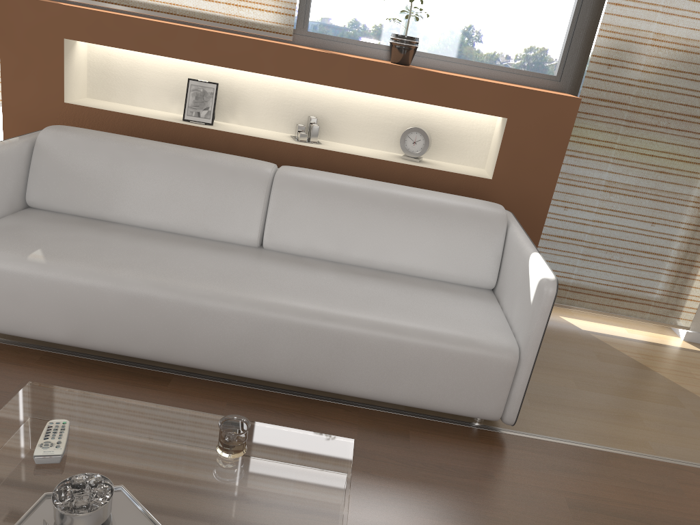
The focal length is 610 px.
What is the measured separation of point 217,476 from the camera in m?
1.44

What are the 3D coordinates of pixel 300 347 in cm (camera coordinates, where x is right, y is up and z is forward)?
(-18, -31, 218)

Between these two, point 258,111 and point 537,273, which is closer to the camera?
point 537,273

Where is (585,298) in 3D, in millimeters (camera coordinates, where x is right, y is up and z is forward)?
(1327, -202, 3416)

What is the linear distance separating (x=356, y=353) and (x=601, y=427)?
1.10 m

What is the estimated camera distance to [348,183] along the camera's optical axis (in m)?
2.67

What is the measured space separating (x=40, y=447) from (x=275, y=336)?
911mm

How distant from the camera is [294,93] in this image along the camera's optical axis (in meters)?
3.28

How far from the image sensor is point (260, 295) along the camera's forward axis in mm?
2196

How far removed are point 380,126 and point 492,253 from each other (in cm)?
108

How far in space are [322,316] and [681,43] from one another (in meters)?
2.24

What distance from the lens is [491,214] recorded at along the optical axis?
2.66 metres

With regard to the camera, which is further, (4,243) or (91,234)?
(91,234)

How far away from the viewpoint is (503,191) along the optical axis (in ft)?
10.3

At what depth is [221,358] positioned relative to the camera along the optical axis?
2218mm

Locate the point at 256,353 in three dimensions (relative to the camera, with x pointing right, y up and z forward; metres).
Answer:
(-0.34, -0.33, 2.20)

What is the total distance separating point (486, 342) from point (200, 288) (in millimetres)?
1041

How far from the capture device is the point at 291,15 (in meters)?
2.99

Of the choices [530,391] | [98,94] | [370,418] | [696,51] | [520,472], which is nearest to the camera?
[520,472]

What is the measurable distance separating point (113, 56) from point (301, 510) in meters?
2.79

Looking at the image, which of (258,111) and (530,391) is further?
(258,111)

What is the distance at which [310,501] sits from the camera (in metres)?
1.41

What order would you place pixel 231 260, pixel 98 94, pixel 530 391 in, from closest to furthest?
pixel 231 260 → pixel 530 391 → pixel 98 94
